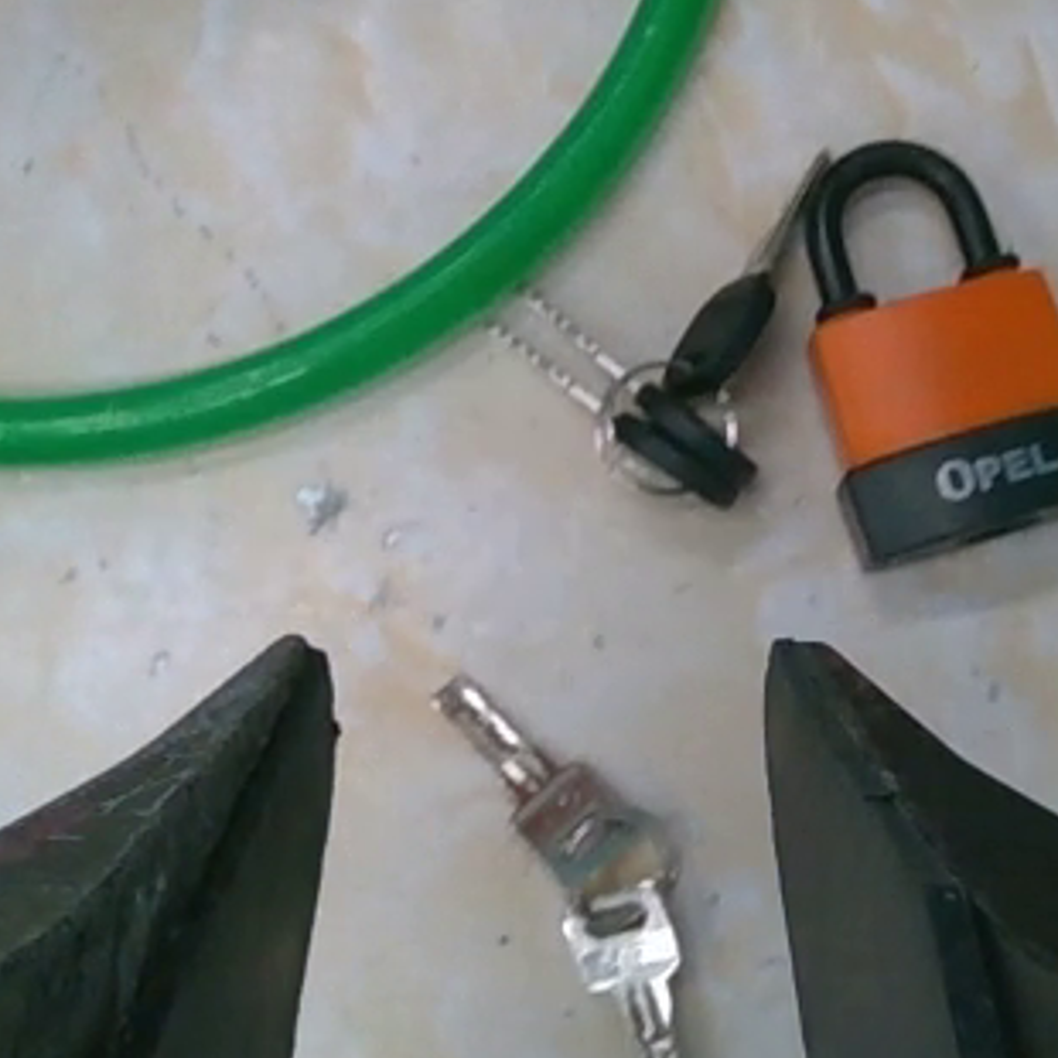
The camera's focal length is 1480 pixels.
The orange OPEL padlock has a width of 4.2 centimeters.
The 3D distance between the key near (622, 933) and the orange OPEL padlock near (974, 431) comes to 10.2 centimeters.
